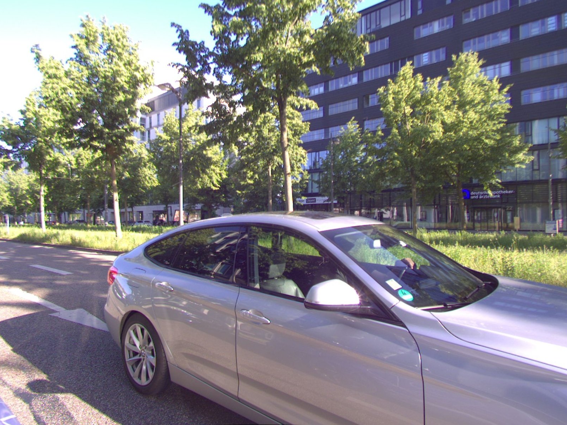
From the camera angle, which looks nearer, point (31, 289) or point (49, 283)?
point (31, 289)

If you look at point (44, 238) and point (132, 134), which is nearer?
point (132, 134)

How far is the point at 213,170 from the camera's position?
31.6 m

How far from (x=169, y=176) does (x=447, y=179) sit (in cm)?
2420

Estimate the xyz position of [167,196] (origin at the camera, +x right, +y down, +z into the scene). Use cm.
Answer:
(-1688, -223, 5028)

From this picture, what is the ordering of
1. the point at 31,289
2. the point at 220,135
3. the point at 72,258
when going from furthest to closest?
the point at 72,258
the point at 220,135
the point at 31,289

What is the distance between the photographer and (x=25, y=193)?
62553mm

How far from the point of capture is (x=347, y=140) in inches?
1340

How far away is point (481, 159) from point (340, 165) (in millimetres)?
10810

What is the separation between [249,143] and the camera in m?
24.0

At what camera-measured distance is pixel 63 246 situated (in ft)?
55.9

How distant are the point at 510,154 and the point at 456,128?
620cm

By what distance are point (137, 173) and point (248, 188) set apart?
11913mm

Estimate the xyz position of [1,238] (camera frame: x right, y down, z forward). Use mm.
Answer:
(-20469, 1833, 24341)

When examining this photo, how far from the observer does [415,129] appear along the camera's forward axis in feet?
59.5

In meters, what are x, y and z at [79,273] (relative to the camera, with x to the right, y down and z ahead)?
(-5.61, 1.63, 9.34)

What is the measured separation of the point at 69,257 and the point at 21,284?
588cm

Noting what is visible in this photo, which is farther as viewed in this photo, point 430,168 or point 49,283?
point 430,168

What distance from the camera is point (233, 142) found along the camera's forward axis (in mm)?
11893

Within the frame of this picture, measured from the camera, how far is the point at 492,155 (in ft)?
84.0

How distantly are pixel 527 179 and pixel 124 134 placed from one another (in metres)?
38.6

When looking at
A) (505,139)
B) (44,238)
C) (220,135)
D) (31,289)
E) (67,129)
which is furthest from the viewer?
(505,139)

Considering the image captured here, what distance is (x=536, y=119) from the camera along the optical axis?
36798 millimetres
